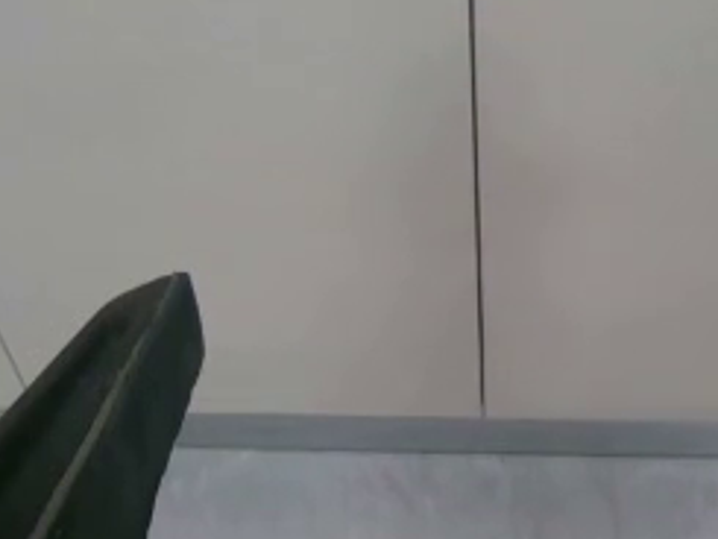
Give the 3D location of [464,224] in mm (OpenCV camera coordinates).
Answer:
(80, -34, 713)

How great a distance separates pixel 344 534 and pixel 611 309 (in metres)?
0.350

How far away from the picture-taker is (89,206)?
0.747m

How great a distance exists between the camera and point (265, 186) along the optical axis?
713 millimetres

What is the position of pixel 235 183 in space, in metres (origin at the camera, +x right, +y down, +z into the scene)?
(-0.086, -0.061, 0.714)

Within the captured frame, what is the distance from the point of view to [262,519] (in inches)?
36.74

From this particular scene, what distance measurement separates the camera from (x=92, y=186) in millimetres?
734

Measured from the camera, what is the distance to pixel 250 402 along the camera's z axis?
87.2 cm

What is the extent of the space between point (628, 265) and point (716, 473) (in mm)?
313

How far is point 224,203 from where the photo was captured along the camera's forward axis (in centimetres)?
73.0

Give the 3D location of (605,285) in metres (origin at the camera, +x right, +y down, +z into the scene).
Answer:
(0.194, 0.012, 0.733)

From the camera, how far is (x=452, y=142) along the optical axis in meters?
0.666

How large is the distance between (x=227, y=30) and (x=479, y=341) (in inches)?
12.51

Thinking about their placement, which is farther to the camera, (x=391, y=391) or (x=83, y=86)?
(x=391, y=391)

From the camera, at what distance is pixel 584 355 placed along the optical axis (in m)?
0.786

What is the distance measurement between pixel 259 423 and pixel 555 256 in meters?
0.387

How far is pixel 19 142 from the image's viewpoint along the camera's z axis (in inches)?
28.26

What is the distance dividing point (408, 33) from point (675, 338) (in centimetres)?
33.8

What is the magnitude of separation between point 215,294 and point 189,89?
0.188 meters

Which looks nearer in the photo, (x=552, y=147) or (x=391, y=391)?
(x=552, y=147)
